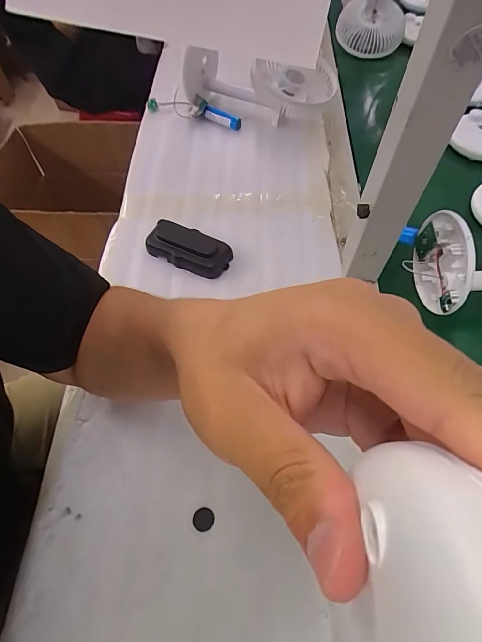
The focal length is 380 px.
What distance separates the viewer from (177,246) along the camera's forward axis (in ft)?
1.507

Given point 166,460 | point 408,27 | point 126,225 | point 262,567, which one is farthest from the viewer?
point 408,27

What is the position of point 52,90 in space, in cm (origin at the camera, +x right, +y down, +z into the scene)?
(-60.0, -73.6, 119.6)

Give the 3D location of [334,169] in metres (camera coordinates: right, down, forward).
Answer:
(0.155, -0.251, 0.624)

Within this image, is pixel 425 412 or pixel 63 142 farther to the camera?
pixel 63 142

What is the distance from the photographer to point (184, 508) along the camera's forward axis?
1.090 ft

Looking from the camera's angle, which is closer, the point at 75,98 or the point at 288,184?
the point at 288,184

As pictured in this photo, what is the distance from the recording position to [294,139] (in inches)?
23.82

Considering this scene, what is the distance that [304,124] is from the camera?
0.580 meters

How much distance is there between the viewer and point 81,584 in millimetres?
301

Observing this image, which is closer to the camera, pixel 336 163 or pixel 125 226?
pixel 125 226

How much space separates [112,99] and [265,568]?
47.60 inches

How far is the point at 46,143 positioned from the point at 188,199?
2.918 ft

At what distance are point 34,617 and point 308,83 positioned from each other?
2.361 feet

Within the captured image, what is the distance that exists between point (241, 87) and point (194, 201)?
0.232m

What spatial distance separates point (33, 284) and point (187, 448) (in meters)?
0.196

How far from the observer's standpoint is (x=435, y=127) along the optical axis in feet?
0.927

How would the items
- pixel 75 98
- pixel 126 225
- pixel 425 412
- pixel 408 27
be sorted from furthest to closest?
pixel 75 98
pixel 408 27
pixel 126 225
pixel 425 412

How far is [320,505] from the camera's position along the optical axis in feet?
0.282

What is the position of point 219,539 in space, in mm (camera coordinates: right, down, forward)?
(-18, 184, 316)

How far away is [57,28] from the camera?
35.27 inches

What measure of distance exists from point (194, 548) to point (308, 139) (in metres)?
0.573

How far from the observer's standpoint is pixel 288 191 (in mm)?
581
